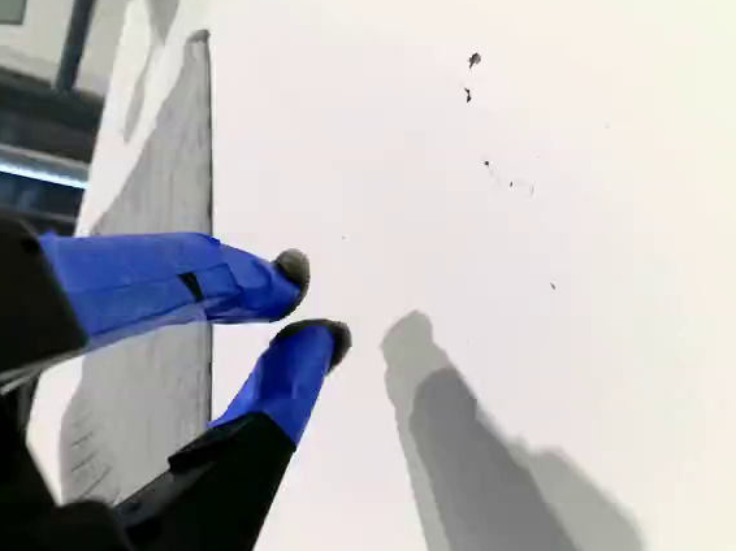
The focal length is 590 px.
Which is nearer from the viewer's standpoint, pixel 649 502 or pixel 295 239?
pixel 649 502

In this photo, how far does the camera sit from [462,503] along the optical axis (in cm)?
12.7

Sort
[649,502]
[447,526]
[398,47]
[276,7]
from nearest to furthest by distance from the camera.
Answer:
1. [649,502]
2. [447,526]
3. [398,47]
4. [276,7]

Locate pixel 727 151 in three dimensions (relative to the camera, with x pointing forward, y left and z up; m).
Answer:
(0.092, -0.056, 0.019)

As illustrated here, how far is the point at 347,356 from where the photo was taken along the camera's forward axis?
6.65 inches

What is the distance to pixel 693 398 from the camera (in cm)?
9.1

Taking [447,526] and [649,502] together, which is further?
[447,526]

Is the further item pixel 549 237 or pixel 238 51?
pixel 238 51

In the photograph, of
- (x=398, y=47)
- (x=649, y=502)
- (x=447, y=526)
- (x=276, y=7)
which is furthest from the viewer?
(x=276, y=7)

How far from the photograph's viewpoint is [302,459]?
181mm

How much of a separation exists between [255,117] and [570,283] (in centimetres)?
17.6

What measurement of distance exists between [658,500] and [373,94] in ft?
0.42

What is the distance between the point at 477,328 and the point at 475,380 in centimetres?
1.1

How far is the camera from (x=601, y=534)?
0.10m

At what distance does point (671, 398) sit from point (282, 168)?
16.1 centimetres

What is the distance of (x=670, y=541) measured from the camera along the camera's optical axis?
92 millimetres

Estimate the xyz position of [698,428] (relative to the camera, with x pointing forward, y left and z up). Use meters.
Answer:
(0.090, -0.050, -0.023)

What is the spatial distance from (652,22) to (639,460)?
7.6cm

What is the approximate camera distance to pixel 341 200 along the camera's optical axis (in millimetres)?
183

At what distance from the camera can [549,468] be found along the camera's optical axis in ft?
0.36

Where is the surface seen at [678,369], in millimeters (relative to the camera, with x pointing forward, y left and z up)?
(94, -49, -15)

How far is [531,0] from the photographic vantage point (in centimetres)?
12.9

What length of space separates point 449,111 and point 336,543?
0.12 meters
